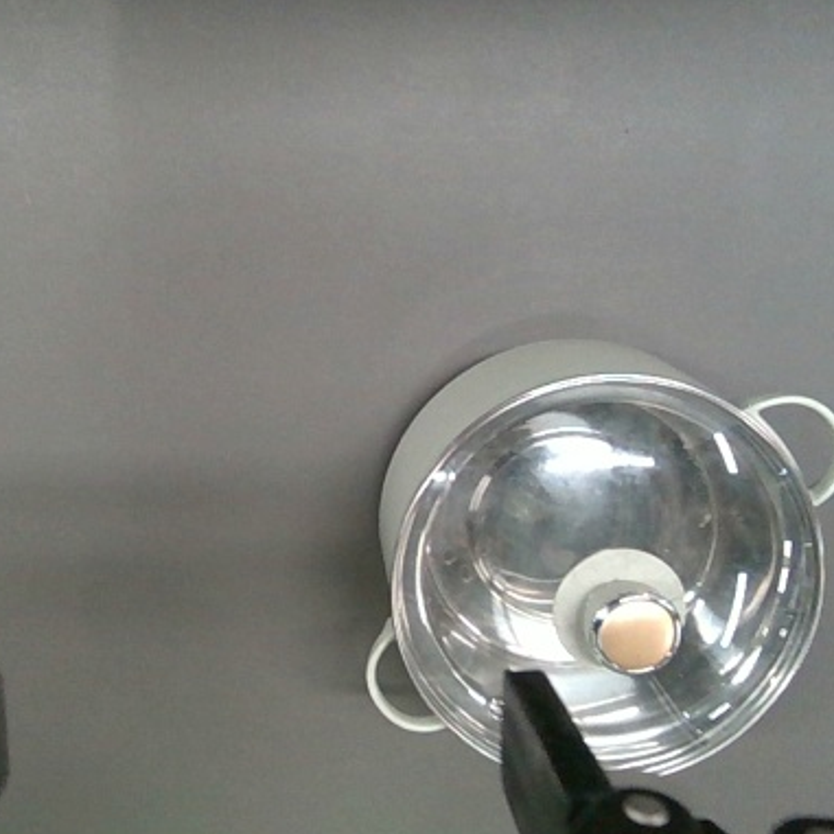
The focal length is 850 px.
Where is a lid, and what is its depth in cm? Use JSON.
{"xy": [697, 546], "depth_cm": 56.0}
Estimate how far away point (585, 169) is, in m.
0.559
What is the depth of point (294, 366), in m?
0.598
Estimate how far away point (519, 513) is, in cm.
57.1
